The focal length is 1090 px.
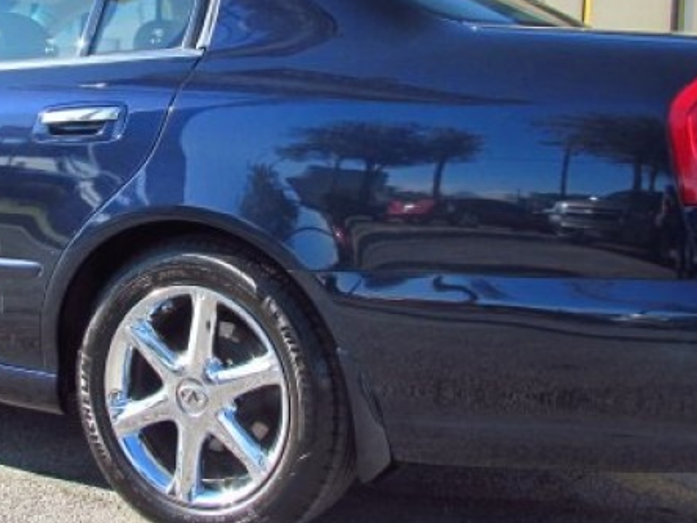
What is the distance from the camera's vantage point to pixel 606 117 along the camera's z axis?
241cm

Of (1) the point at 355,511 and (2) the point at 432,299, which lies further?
(1) the point at 355,511

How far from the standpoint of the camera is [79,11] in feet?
9.81

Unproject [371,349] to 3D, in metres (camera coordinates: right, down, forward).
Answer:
(0.05, 0.20, 2.52)

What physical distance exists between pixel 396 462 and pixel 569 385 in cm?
52

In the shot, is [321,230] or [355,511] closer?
[321,230]

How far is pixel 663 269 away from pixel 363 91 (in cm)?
75

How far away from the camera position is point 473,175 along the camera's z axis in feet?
8.01

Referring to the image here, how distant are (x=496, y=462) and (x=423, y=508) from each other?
64 cm

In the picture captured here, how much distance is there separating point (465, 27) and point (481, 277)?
62 cm

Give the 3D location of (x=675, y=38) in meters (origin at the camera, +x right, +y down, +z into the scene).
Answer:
(0.72, -0.50, 2.56)

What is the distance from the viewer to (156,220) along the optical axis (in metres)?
2.69

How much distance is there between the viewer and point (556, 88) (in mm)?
2449

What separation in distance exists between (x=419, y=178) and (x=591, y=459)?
2.36ft

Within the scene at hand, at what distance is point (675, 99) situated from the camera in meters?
2.41

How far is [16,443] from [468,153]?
6.07 feet

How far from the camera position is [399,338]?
8.18ft

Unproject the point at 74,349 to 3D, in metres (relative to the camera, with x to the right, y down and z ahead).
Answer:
(-0.75, 0.24, 2.94)

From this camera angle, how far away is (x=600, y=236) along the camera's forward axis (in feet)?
7.87

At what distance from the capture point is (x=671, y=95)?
2413mm
